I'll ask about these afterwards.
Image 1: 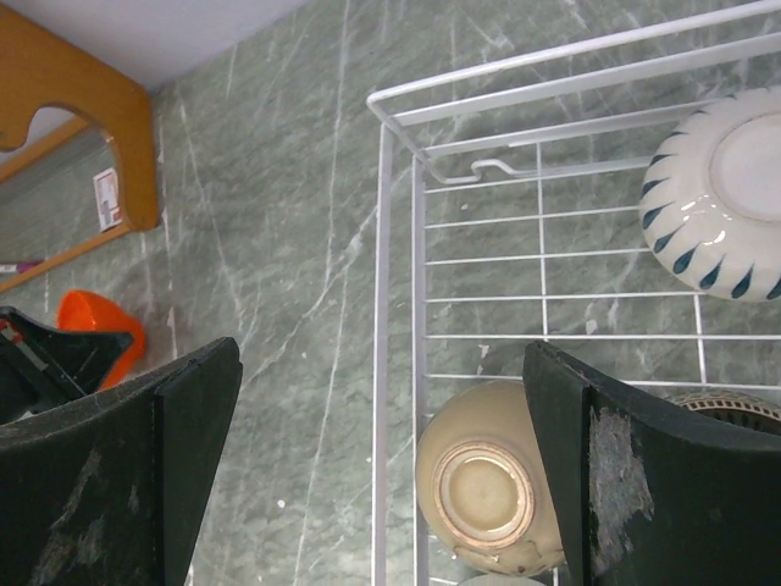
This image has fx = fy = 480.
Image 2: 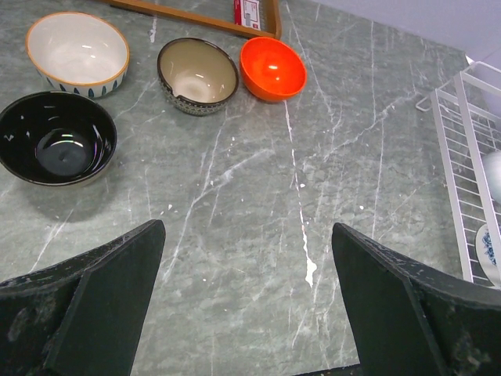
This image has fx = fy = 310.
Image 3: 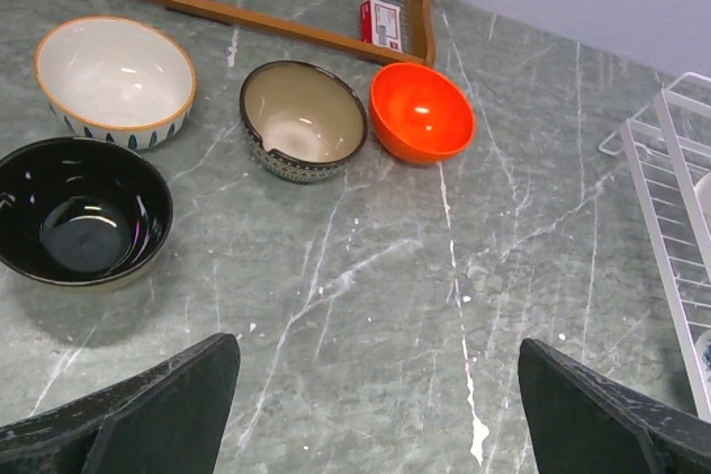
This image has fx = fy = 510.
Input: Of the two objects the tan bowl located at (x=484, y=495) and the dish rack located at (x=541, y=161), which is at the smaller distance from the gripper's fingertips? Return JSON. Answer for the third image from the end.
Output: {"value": "tan bowl"}
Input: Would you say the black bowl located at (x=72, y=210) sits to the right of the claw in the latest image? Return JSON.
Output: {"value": false}
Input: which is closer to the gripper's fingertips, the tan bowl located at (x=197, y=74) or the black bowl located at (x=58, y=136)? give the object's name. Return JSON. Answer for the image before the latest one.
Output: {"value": "black bowl"}
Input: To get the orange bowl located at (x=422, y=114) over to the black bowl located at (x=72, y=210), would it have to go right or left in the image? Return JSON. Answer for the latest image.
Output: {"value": "left"}
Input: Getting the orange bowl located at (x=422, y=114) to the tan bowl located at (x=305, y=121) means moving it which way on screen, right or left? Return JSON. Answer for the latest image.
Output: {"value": "left"}
